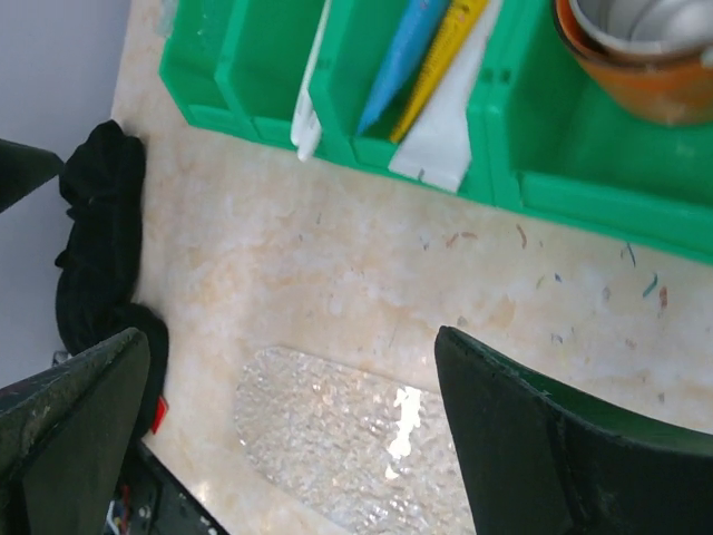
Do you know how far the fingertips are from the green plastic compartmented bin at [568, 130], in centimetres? 21.6 cm
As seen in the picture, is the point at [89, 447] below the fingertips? yes
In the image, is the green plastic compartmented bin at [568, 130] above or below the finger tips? above
